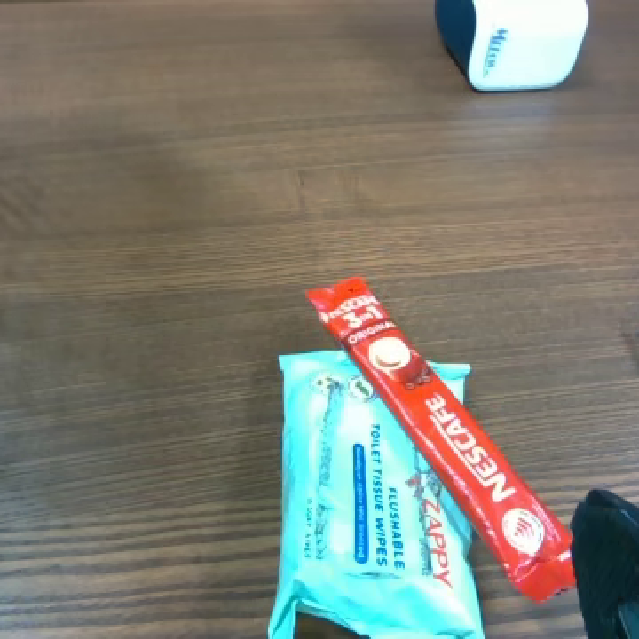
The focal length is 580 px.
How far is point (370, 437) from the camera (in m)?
0.227
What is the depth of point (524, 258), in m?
0.335
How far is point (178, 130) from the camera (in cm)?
40.4
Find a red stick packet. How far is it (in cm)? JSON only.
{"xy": [519, 526], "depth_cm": 20.0}
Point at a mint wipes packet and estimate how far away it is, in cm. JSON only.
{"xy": [377, 575], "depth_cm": 18.8}
